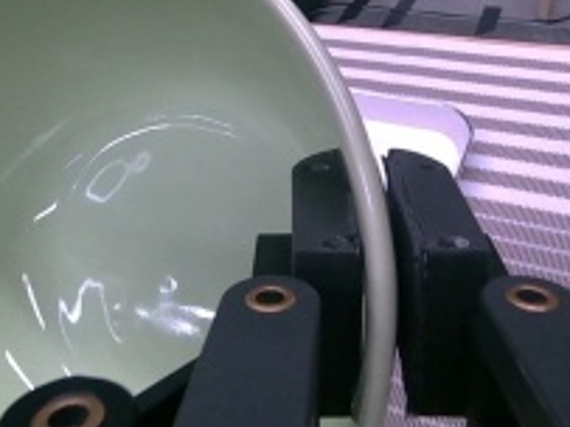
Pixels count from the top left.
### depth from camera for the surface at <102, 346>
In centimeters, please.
16.3cm

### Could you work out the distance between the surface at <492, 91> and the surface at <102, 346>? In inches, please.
12.1in

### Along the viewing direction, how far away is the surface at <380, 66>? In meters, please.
0.427m

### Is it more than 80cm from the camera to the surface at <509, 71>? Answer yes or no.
No

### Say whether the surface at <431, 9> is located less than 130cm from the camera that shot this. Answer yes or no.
No

